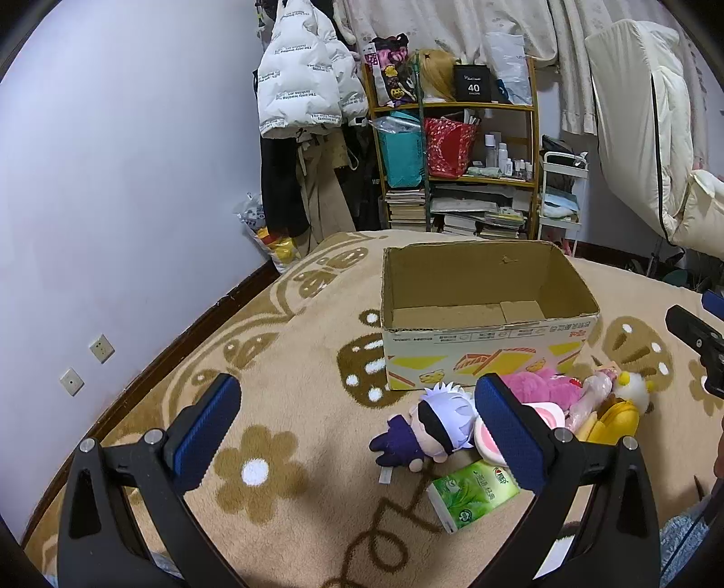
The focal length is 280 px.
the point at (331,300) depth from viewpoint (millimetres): 476
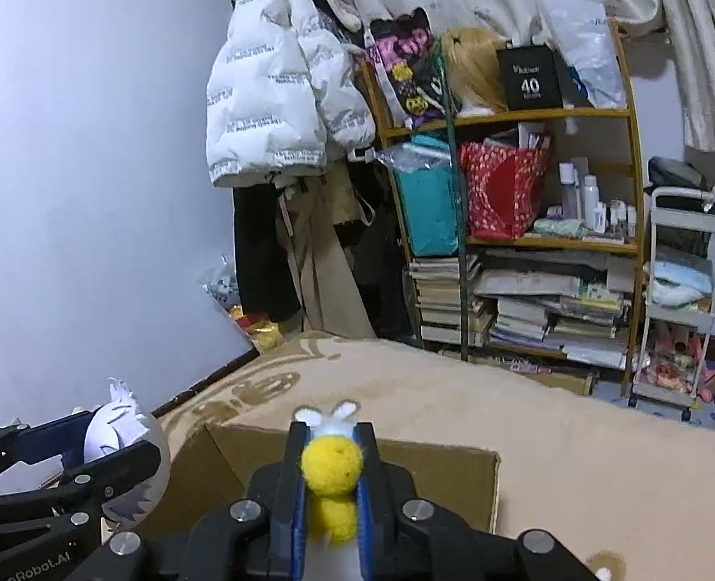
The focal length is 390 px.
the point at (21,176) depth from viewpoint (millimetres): 826
